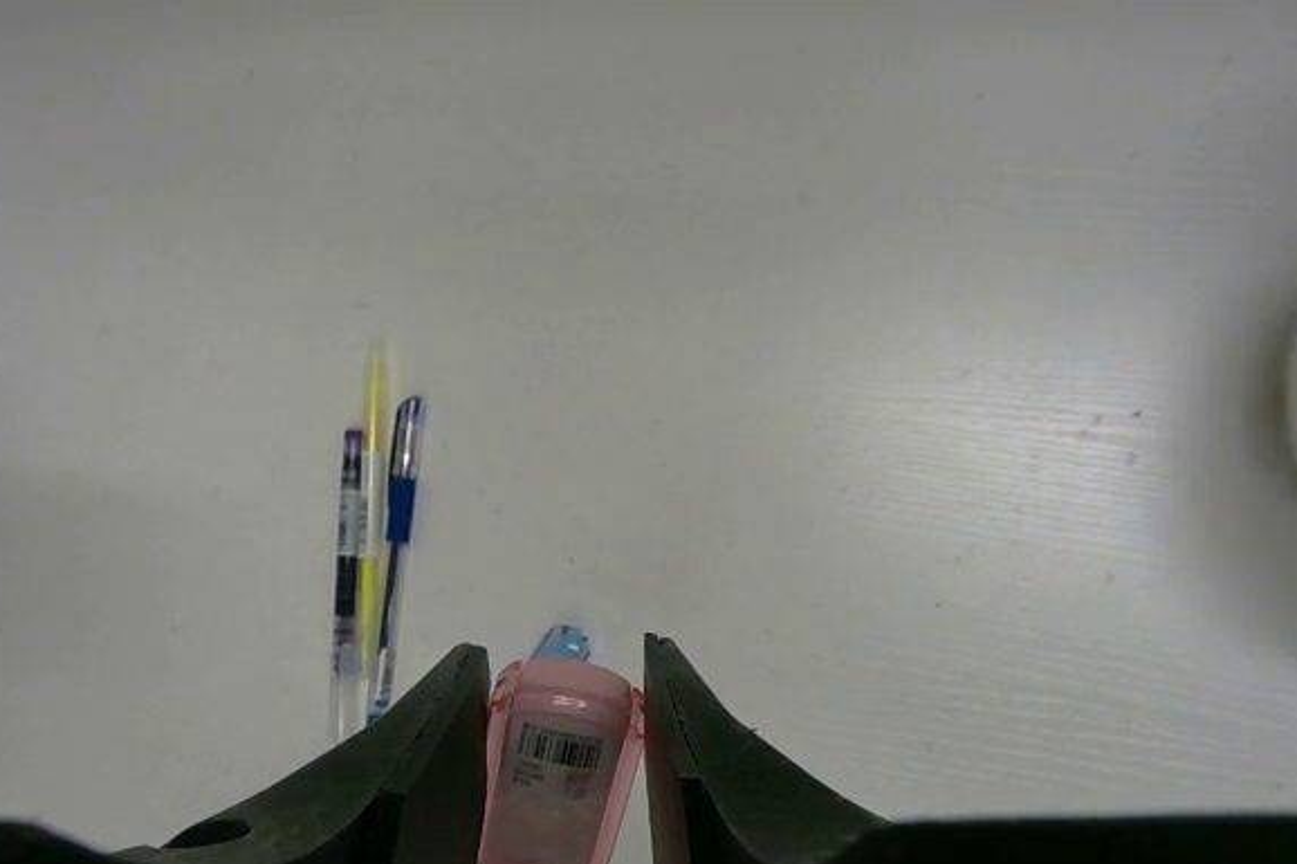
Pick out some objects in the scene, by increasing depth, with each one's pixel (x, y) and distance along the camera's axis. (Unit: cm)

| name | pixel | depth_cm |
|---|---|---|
| yellow pen | [371, 544] | 39.1 |
| blue pen | [409, 416] | 39.3 |

